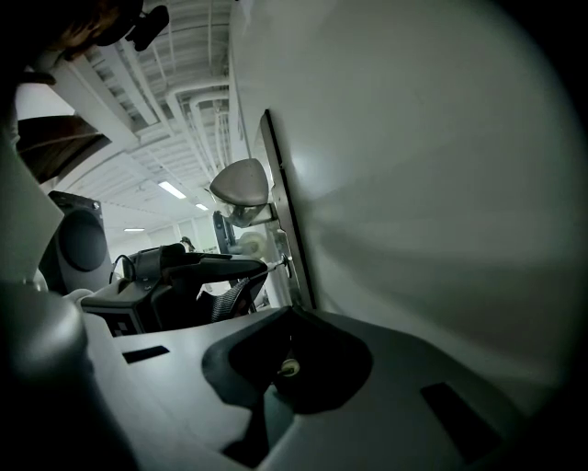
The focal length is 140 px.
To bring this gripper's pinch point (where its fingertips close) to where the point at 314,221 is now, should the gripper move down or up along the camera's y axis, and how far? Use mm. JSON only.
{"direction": "up", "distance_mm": 69}

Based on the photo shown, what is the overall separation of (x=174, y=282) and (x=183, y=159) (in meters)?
2.76

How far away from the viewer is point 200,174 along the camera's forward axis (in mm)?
2461

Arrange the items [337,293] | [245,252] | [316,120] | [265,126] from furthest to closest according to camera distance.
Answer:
1. [245,252]
2. [265,126]
3. [337,293]
4. [316,120]

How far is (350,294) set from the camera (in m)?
0.10

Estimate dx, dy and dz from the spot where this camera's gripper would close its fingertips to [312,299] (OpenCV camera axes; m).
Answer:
(0.032, 0.025, 0.065)

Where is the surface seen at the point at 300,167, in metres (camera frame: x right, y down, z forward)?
(0.007, -0.063, 0.115)

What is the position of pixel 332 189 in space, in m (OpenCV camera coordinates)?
(0.026, -0.033, 0.088)

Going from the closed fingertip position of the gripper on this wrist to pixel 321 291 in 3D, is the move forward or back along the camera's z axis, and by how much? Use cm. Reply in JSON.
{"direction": "forward", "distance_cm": 4.0}

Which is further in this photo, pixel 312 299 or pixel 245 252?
pixel 245 252

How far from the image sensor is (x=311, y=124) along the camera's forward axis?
82mm

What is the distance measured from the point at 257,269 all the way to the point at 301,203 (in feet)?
0.30

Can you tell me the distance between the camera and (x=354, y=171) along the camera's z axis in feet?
0.22

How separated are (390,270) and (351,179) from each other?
0.05 meters

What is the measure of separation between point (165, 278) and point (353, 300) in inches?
6.93

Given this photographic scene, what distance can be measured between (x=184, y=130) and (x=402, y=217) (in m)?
1.89

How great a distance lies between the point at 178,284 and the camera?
0.11 m

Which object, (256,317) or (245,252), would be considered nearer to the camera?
(256,317)

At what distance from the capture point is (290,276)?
190mm

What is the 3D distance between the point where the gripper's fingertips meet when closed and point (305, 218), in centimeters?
8.1

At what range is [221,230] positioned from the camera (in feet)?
1.53

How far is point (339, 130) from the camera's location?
0.06m

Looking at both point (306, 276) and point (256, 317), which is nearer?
point (256, 317)

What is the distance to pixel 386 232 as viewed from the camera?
0.06 meters

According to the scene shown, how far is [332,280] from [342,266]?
0.082ft

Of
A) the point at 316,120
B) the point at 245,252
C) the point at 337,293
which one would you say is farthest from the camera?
the point at 245,252

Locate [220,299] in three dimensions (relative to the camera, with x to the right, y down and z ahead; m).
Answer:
(-0.084, 0.069, 0.141)
